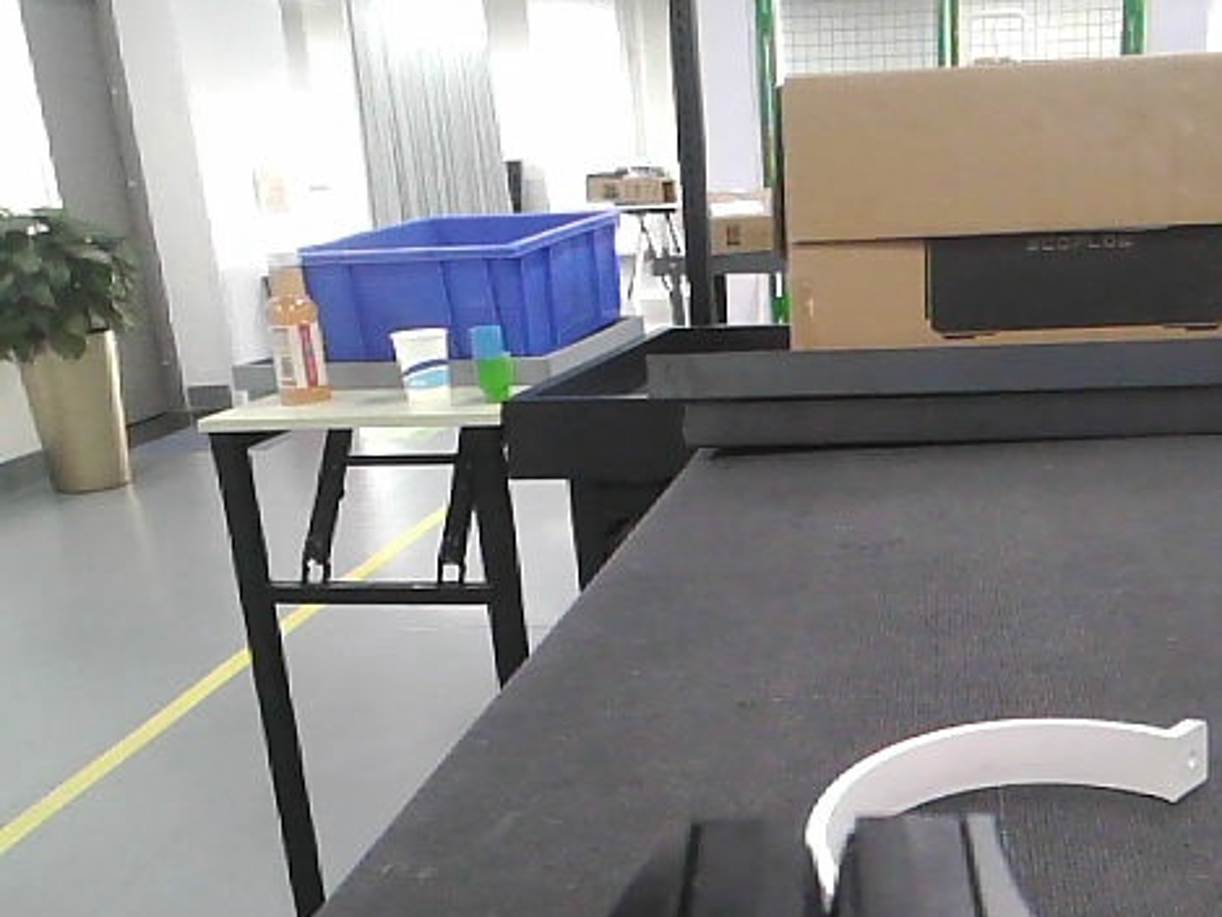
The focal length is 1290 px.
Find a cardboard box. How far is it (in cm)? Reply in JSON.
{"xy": [1137, 196], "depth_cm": 102.7}
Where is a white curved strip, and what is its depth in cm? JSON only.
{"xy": [1004, 751], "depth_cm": 49.3}
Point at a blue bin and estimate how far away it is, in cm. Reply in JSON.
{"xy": [535, 274], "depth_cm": 183.7}
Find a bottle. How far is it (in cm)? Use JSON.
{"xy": [293, 313], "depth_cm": 170.2}
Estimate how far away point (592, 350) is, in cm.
199.9
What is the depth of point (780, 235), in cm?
108.7
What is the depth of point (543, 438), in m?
1.580
